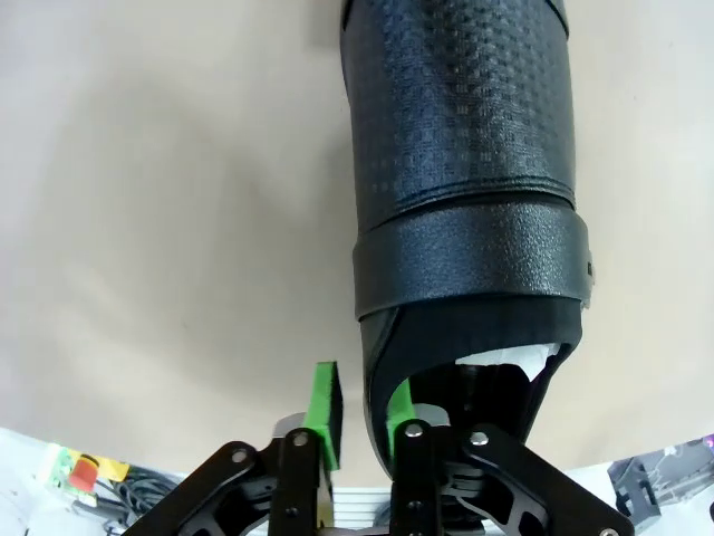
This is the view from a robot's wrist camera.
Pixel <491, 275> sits 9.4 centimetres from the camera.
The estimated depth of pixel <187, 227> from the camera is 17.9 centimetres.
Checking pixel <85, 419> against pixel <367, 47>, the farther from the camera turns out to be pixel <85, 419>.
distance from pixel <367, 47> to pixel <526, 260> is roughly 7.9 centimetres
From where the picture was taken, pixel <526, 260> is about 9.4 centimetres away.
